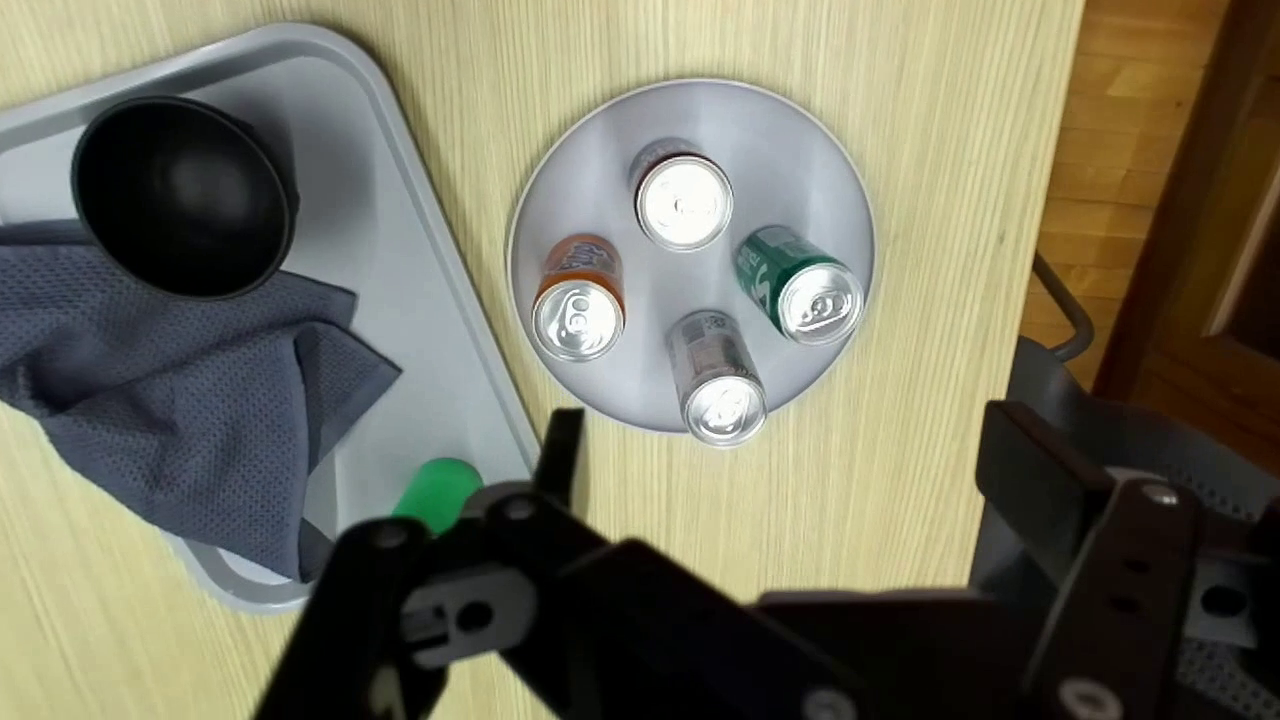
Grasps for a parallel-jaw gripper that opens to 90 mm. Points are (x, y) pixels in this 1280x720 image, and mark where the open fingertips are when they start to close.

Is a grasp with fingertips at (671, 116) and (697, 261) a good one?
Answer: Yes

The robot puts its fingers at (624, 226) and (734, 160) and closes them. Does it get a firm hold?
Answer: Yes

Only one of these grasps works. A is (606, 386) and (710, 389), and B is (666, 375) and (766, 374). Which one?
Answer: B

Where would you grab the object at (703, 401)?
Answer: [[665, 406], [770, 368]]

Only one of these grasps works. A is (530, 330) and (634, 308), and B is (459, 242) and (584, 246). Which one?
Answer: A

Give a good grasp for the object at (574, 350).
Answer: [[518, 300], [637, 305]]

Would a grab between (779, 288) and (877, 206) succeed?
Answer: No

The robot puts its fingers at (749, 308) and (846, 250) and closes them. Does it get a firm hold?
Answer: Yes

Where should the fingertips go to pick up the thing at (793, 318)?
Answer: [[758, 328], [853, 250]]

